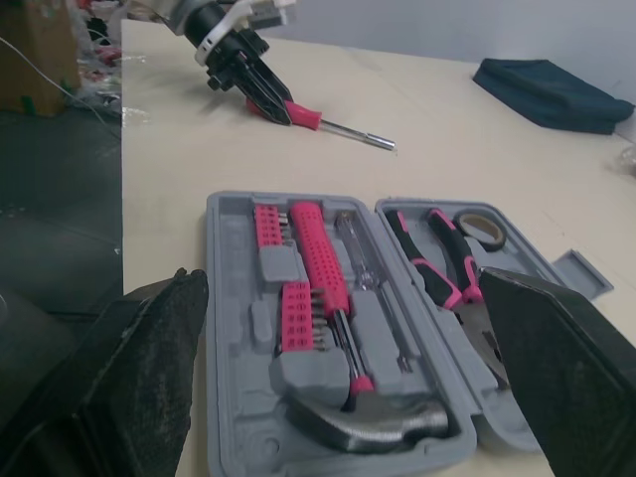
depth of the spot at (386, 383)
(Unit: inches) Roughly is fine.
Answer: Depth: 8 inches.
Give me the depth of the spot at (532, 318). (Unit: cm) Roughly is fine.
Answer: Roughly 8 centimetres from the viewpoint.
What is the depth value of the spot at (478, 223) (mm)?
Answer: About 345 millimetres.
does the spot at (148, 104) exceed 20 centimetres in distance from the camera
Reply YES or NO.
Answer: YES.
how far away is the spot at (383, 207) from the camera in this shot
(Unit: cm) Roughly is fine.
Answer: I'd say 32 centimetres.
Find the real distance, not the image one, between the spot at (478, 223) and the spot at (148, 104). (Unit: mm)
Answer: Straight line: 339 millimetres.
